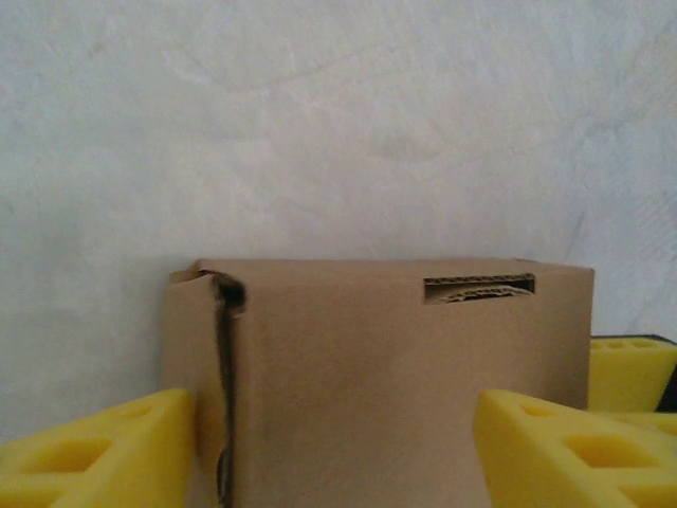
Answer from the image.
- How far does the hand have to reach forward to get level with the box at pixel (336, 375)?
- Approx. 7 mm
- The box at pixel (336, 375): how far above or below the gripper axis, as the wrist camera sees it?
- 5 mm up
